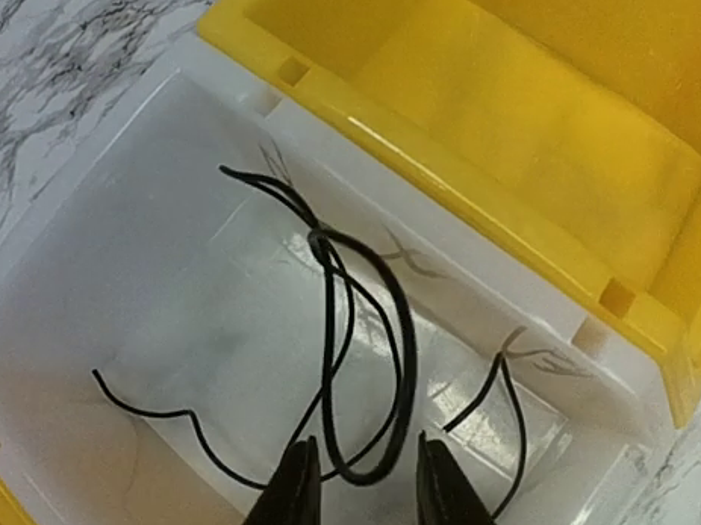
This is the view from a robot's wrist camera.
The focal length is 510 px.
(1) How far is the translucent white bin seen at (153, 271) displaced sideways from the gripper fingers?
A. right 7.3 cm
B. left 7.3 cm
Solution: B
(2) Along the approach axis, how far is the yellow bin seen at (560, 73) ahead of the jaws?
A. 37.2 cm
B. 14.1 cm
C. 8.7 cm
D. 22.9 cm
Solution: B
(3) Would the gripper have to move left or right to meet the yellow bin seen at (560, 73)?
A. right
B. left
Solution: A
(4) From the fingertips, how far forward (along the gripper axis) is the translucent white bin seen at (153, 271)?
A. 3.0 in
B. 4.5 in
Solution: A
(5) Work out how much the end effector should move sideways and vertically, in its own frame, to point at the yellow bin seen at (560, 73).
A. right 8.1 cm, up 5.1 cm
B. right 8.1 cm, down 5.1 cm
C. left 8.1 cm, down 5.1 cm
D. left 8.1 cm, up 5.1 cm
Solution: A
